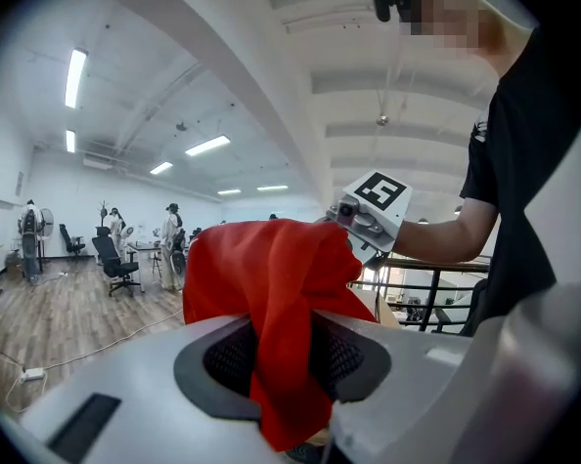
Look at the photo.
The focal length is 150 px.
Operator: Using depth, how far is the spot at pixel 324,144 from the spot at pixel 162,296?
Robot: 5.02 meters.
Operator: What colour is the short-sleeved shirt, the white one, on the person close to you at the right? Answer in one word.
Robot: Black
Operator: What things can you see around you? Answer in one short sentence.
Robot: I can see a red cloth, a person holding a device with a black-and-white marker, office chairs, a fan, other people and ceiling lights.
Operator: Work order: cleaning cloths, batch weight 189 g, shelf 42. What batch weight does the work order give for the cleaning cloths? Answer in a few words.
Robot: 189 g
Operator: How far apart, point to point, are the red cloth at 268,308 and the spot at pixel 170,119?
Robot: 4.56 meters.
Operator: Measure the straight-line distance from the spot at pixel 374,130 to the spot at pixel 194,126.
Robot: 4.40 meters.
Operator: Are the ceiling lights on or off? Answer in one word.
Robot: On
